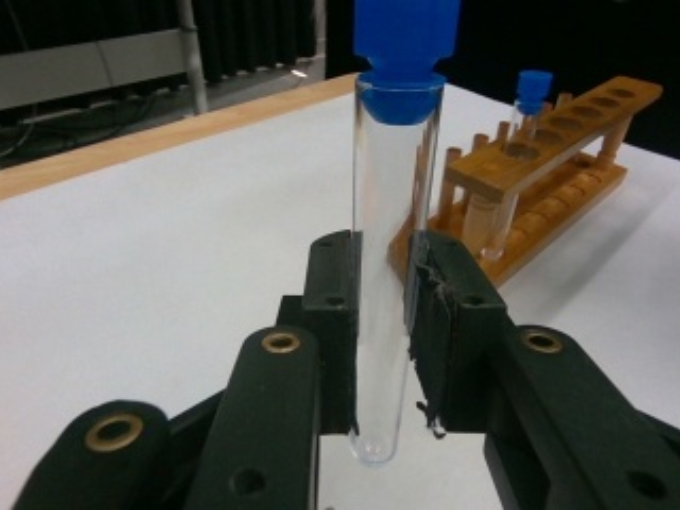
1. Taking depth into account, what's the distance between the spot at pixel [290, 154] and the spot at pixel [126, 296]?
21.1 cm.
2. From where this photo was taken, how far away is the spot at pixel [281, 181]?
39.0 cm.
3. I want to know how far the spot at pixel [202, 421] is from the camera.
6.8 cm.
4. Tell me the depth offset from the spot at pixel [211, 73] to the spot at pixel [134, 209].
-185.7 cm.
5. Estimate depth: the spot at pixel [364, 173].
7.1 cm.
